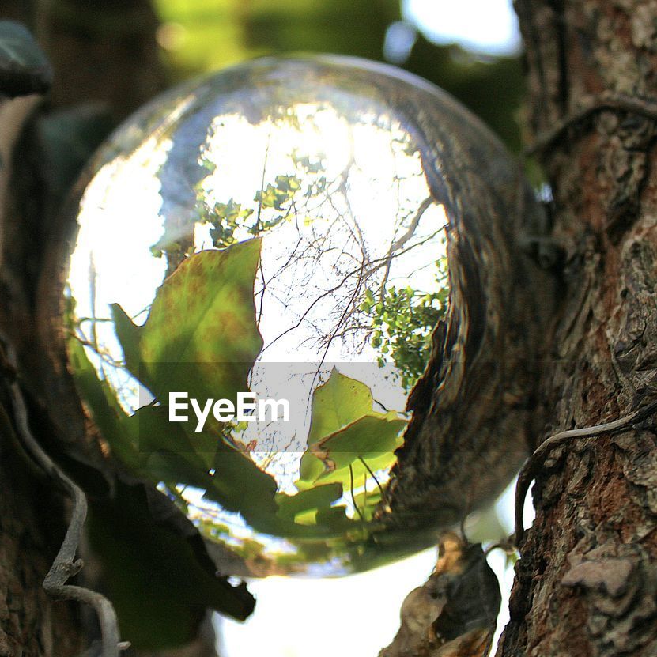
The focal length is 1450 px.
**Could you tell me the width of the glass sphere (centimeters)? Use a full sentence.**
The real width of the glass sphere is roughly 8.0 centimetres.

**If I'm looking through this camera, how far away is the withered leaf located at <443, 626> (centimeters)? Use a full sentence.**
From the lens, the withered leaf located at <443, 626> is about 23.5 centimetres away.

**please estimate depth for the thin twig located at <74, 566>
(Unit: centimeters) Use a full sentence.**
Measured from the camera, the thin twig located at <74, 566> is 22.0 centimetres away.

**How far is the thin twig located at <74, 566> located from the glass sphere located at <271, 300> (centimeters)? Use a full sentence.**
Taking depth into account, the thin twig located at <74, 566> and the glass sphere located at <271, 300> are 5.0 centimetres apart.

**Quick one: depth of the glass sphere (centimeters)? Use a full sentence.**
From where the picture was taken, the glass sphere is about 21.7 centimetres away.

